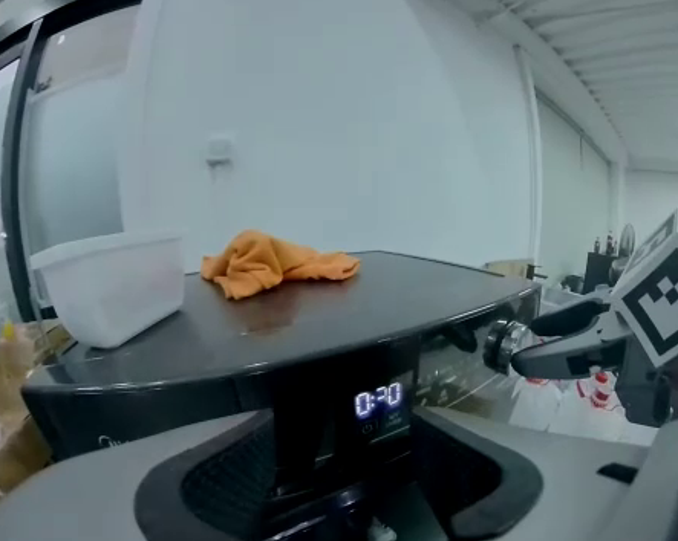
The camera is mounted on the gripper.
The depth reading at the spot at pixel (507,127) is 117 cm.
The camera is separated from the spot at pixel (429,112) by 97 cm.
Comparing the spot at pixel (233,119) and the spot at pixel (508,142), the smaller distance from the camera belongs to the spot at pixel (233,119).
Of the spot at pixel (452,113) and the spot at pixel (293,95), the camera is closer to the spot at pixel (293,95).
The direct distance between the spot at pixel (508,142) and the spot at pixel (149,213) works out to 191 cm.
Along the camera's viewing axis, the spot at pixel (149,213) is 69 cm out.
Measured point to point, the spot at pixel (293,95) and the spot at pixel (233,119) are 24 cm apart.
